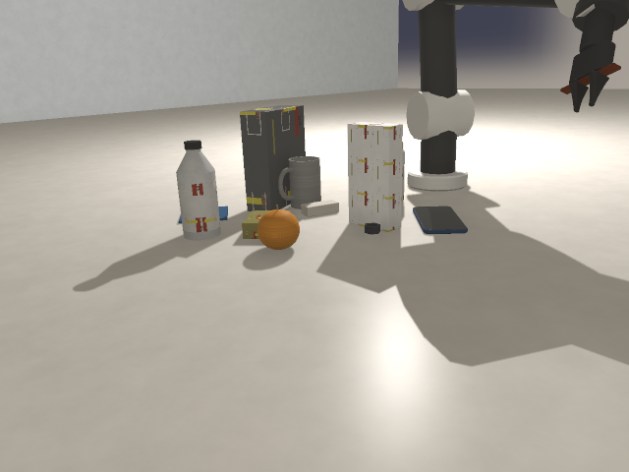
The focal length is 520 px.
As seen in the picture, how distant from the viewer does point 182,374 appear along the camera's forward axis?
0.524 m

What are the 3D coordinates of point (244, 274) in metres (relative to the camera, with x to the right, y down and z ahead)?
(-0.104, 0.057, 0.772)

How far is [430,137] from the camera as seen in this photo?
122.0 cm

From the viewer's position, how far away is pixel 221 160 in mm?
1751

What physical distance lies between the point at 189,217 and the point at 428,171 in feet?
1.976

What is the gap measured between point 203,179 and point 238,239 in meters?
0.121

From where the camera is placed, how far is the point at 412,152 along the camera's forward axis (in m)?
1.760

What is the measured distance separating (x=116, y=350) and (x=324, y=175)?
37.71 inches

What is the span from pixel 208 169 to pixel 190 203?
0.067 meters

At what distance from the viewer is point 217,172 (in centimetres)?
155.1

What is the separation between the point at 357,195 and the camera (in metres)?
0.973

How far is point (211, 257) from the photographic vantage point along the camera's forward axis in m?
0.850

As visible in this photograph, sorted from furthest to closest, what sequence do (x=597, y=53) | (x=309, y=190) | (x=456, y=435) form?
(x=309, y=190) > (x=597, y=53) > (x=456, y=435)

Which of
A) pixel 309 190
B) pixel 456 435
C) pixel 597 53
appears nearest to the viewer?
pixel 456 435

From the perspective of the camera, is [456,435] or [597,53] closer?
[456,435]

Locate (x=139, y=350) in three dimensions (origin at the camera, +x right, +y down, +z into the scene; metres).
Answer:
(-0.193, 0.126, 0.572)

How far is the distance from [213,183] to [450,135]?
58.9cm

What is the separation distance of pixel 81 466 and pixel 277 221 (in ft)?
1.619

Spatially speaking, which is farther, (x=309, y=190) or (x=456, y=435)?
(x=309, y=190)

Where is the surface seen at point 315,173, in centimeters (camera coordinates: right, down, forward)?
(0.3, -13.2, 110.0)

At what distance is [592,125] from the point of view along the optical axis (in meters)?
2.275

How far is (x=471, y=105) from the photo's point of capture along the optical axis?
3.934ft
